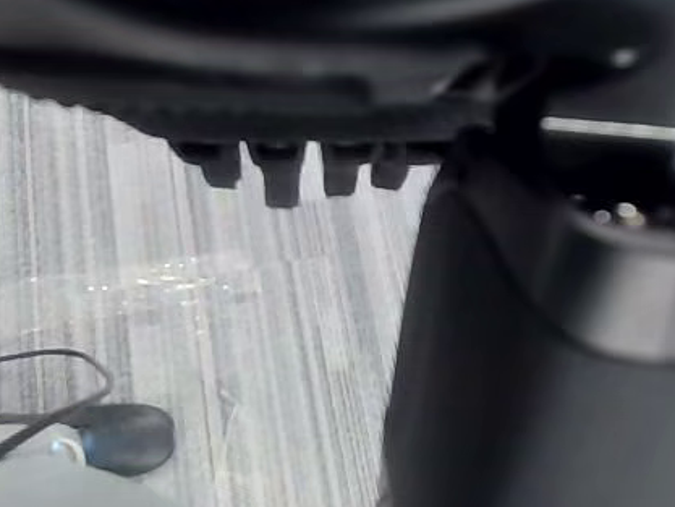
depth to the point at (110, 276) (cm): 55.6
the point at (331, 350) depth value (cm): 62.1
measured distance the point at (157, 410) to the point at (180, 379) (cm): 3.9
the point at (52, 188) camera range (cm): 55.4
